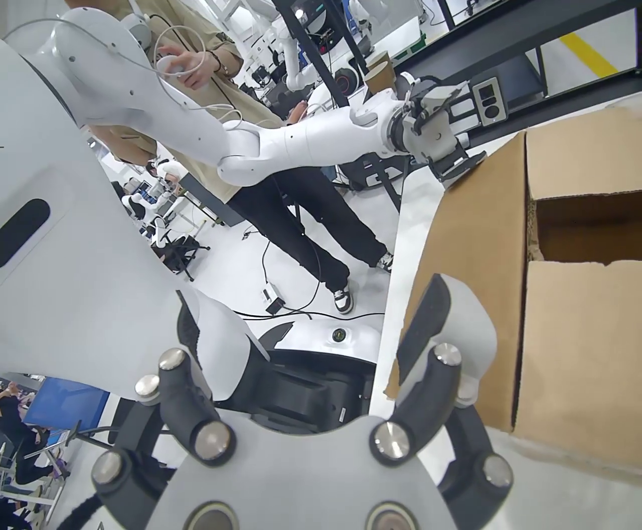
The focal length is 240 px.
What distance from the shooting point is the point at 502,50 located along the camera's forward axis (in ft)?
1.471

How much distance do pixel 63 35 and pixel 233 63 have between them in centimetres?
64.2

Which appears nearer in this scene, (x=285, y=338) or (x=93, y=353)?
(x=93, y=353)

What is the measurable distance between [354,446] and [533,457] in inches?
11.85

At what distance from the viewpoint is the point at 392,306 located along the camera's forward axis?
0.422 metres

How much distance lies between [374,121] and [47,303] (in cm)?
52.1

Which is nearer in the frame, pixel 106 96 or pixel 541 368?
pixel 541 368

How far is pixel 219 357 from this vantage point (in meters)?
0.452

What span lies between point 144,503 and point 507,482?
0.098 meters

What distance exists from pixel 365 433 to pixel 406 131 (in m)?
0.401

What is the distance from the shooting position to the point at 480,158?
1.015 ft

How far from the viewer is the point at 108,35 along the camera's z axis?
28.5 cm

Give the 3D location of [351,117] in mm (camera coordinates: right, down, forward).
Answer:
(74, -277, 444)

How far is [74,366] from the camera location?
0.289 m

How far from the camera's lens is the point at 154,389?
0.077 m

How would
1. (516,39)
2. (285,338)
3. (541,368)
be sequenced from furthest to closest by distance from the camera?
(285,338) → (516,39) → (541,368)

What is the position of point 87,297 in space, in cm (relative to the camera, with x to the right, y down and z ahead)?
(-26.2, 3.6, 27.8)

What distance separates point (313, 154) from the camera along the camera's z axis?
0.498 m

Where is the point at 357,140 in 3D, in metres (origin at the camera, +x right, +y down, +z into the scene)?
(0.084, -0.235, 0.450)

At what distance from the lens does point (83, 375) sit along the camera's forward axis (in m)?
0.303

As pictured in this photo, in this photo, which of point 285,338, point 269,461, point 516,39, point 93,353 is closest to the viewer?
point 269,461

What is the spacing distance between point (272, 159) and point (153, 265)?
314 mm

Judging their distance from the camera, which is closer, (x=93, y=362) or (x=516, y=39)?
(x=93, y=362)
